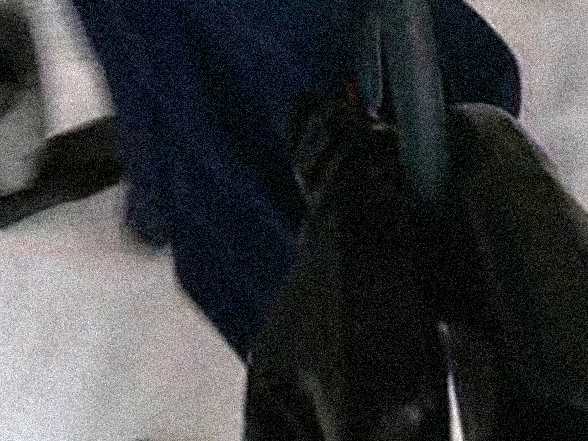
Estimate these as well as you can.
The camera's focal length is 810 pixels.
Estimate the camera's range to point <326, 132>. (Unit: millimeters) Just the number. 88
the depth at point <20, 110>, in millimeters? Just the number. 487
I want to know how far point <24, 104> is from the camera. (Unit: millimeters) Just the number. 484
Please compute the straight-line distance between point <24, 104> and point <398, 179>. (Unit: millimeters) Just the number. 444
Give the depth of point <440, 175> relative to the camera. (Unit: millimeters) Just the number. 78
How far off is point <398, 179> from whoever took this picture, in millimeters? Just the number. 80
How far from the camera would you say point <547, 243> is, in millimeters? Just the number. 66
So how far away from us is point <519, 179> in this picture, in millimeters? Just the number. 73
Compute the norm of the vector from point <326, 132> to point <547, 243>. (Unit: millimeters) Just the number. 30
